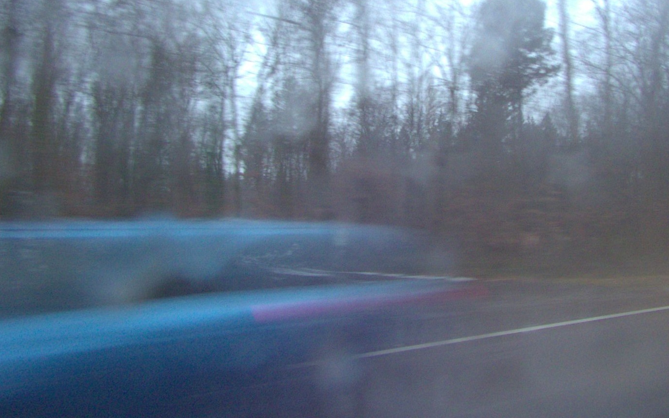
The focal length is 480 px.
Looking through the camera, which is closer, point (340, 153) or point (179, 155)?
point (179, 155)

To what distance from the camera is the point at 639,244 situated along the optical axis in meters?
22.3

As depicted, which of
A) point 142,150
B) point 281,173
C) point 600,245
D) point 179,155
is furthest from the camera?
point 281,173

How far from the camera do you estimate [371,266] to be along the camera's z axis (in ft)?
11.6

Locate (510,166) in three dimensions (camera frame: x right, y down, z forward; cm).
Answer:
(954, -223, 2523)

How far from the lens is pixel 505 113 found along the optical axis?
84.8 ft

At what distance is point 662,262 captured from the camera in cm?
1664

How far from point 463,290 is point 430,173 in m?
28.1

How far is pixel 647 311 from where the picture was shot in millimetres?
7403

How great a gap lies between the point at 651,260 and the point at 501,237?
6.78 m

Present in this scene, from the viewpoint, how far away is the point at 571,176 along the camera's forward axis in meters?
24.4

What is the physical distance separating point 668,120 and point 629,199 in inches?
323

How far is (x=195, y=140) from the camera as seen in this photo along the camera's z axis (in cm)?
1848

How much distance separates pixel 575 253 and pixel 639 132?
8.06m

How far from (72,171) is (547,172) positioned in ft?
64.9

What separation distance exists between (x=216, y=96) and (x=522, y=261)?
12.2 meters

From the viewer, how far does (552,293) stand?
9.11 metres

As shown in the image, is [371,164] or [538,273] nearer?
[538,273]

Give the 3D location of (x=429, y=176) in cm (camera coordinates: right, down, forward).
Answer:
(622, -204, 3090)

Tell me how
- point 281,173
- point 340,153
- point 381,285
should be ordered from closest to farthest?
1. point 381,285
2. point 340,153
3. point 281,173

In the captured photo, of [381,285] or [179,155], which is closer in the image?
[381,285]

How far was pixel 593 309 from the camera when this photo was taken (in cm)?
716

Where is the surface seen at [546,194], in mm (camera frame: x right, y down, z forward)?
(10738, -711, 23452)
